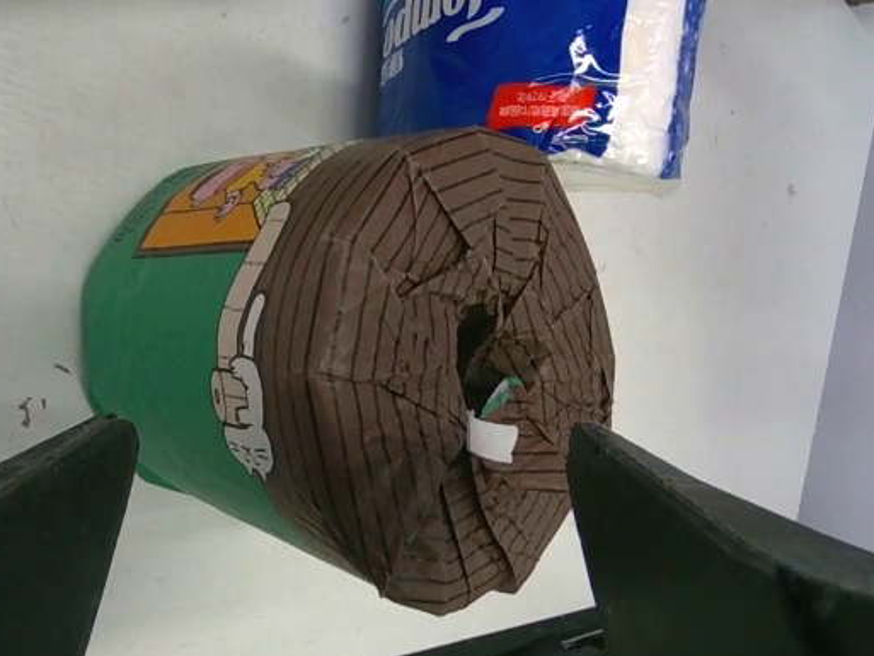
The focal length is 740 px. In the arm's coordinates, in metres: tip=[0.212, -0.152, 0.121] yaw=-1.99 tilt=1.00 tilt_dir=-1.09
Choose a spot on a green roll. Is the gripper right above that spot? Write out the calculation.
Green roll: at (370, 358)
Where the gripper would land: (347, 433)
Offset right in the image: about 0.004 m
Offset up in the image: about 0.016 m
Image right, in the arm's axes = (cos(yaw), sin(yaw)) = (cos(-1.99), sin(-1.99)) = (-0.407, -0.913)
Image up, in the arm's axes = (-sin(yaw), cos(yaw)) = (0.913, -0.407)
Move = offset right * image right + offset up * image up = 0.004 * (-0.407, -0.913) + 0.016 * (0.913, -0.407) = (0.013, -0.010) m
Goal = tip + move = (0.212, -0.152) + (0.013, -0.010) = (0.225, -0.162) m
Length of the move = sqrt(0.013^2 + (-0.010)^2) = 0.016 m
Lined up (within 0.02 m)? 0.016 < 0.02, so yes
